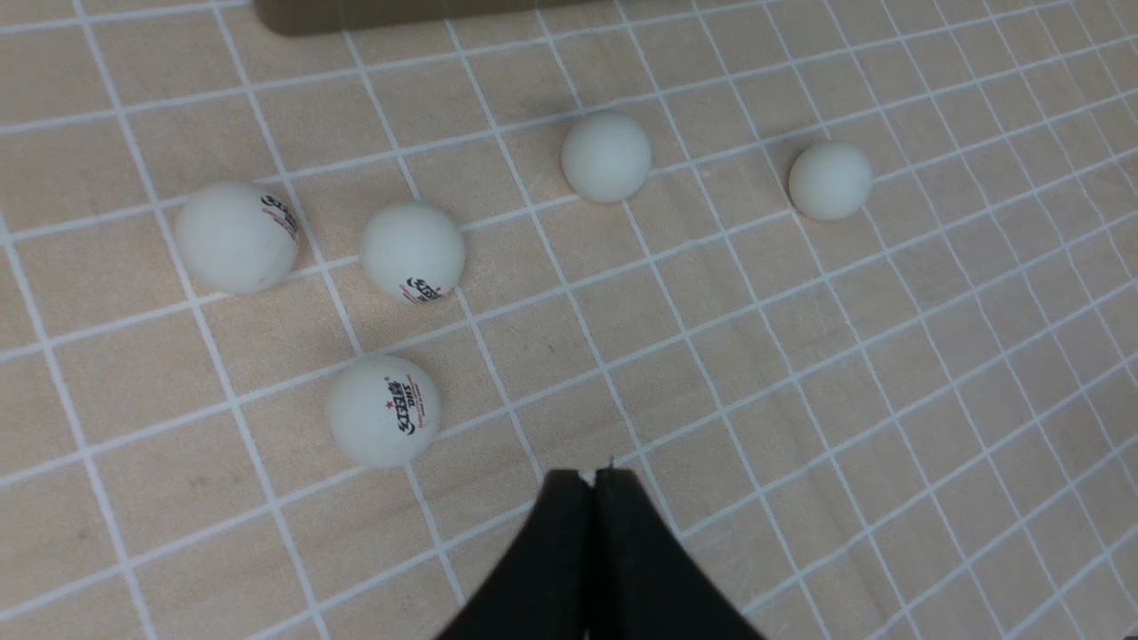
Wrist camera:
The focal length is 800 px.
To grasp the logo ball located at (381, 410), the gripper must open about 4 centimeters.
